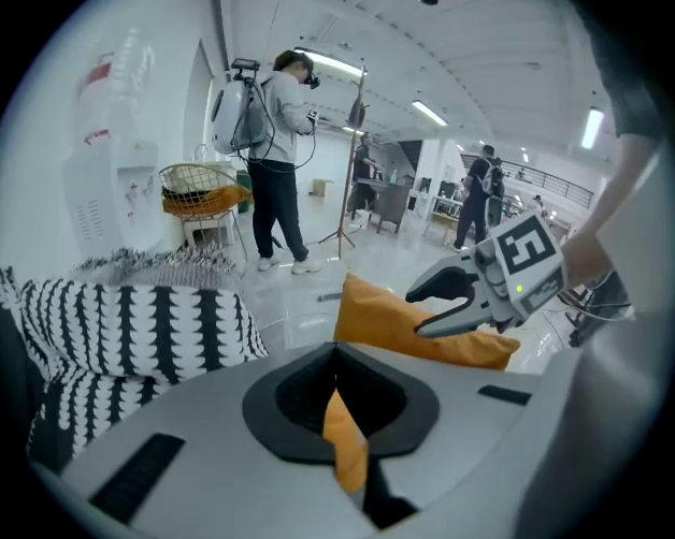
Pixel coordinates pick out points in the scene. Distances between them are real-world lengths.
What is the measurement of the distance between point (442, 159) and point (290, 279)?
18.507ft

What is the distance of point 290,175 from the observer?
844 millimetres

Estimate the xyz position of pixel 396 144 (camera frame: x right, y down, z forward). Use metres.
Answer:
(2.178, -4.608, 4.883)

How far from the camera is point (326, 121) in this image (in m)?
4.223

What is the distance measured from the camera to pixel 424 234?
9.307 feet

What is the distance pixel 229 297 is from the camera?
21.2cm

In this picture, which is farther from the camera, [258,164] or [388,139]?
[388,139]

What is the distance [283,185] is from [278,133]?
0.288 metres

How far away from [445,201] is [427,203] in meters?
0.553

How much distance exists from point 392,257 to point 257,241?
1338mm

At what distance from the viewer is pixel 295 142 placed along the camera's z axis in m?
0.779

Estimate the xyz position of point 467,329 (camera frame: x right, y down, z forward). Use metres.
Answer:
(0.153, 0.071, 0.157)

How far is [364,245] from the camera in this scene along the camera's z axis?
6.212ft

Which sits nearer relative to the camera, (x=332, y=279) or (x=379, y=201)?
(x=332, y=279)

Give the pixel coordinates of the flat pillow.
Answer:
(395, 320)

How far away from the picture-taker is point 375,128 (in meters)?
4.264

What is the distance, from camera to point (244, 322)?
0.833 ft

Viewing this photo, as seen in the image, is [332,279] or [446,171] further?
[446,171]
